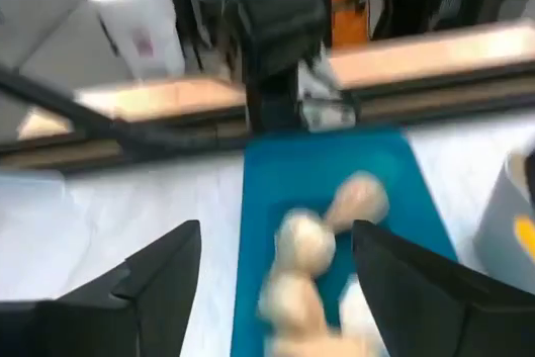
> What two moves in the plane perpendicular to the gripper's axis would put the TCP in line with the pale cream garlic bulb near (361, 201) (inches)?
Shift 3.0in to the right and 2.0in down.
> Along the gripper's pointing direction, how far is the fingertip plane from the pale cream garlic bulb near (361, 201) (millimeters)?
Approx. 131mm.
